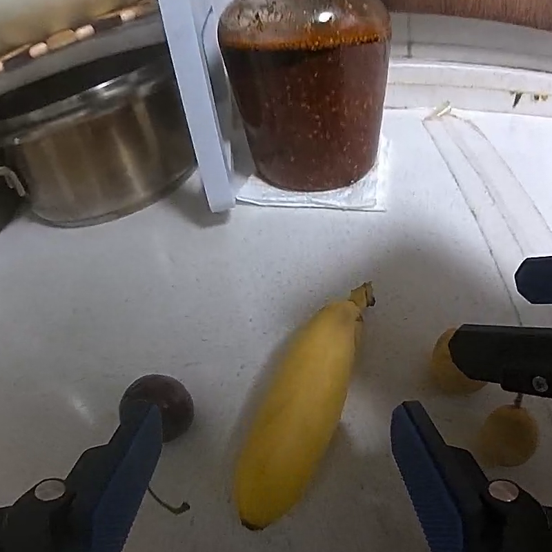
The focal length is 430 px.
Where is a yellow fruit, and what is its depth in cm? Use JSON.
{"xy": [294, 426], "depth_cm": 13.2}
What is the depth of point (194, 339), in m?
0.20
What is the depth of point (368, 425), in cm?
15.6
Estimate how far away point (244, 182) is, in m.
0.27
